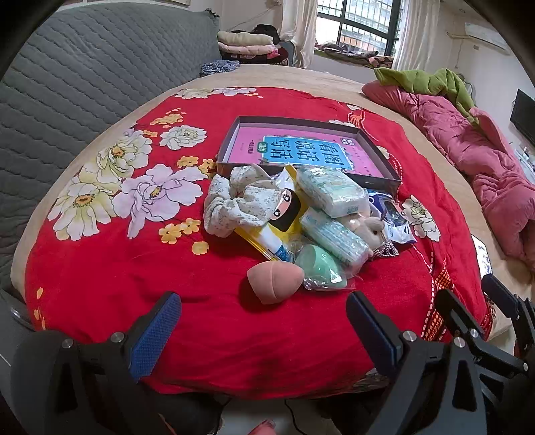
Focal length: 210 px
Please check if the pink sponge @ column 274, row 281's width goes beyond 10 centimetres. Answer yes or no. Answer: no
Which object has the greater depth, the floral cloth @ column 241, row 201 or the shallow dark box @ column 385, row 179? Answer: shallow dark box
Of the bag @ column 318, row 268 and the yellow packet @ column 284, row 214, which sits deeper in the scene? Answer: yellow packet
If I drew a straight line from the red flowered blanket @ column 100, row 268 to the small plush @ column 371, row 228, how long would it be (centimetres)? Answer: 31.3
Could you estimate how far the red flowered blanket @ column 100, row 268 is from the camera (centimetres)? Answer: 18.6
